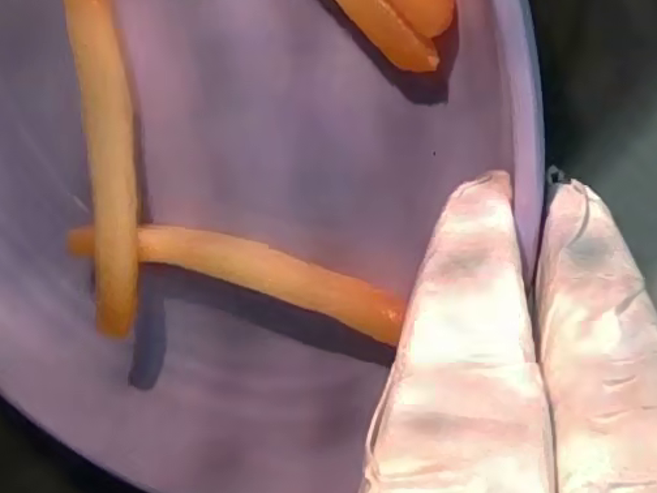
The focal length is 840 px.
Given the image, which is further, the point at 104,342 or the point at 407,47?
the point at 104,342

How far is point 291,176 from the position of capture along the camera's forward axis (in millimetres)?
173

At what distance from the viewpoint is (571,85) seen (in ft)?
0.67

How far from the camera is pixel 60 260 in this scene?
0.21 m

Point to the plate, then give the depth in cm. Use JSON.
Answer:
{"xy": [253, 106], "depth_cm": 17.4}

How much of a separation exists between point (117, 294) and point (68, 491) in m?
0.16

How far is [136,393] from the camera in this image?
7.97 inches

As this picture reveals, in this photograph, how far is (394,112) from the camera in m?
0.15

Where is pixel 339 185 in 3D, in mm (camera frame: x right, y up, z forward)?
(3, 12, 166)

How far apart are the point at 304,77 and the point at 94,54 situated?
1.80 inches

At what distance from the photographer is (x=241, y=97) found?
0.17 metres

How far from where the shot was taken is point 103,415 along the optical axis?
8.01 inches

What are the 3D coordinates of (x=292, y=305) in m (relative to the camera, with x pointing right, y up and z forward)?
(-0.007, -0.013, 0.185)

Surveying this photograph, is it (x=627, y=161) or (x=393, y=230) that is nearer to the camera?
(x=393, y=230)

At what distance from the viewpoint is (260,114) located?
6.83 inches

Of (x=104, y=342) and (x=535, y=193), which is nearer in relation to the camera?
(x=535, y=193)
